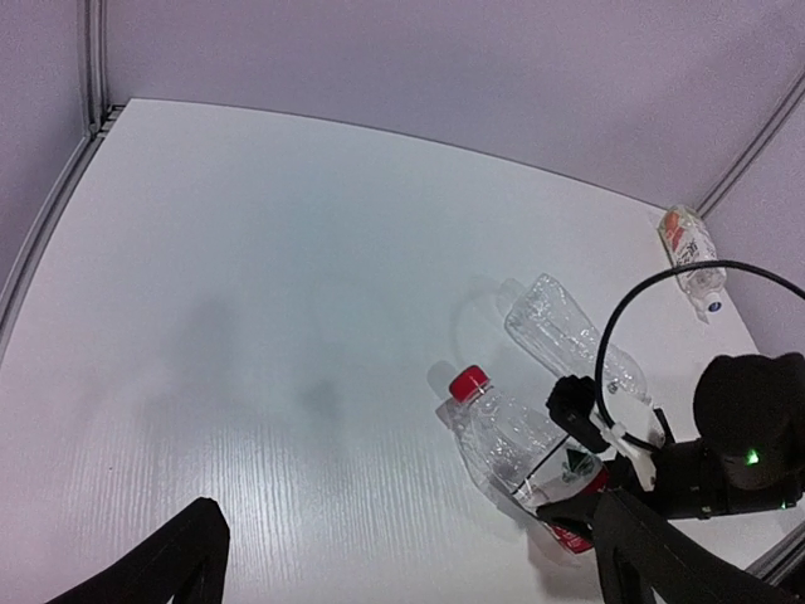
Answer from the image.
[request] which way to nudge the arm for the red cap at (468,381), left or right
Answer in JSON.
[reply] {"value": "right"}
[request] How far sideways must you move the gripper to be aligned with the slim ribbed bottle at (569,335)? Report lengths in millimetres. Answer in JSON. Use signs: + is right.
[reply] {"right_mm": 187}
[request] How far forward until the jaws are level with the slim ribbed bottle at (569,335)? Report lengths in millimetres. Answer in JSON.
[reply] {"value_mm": 317}
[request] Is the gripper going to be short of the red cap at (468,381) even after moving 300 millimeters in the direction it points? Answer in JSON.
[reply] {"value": false}
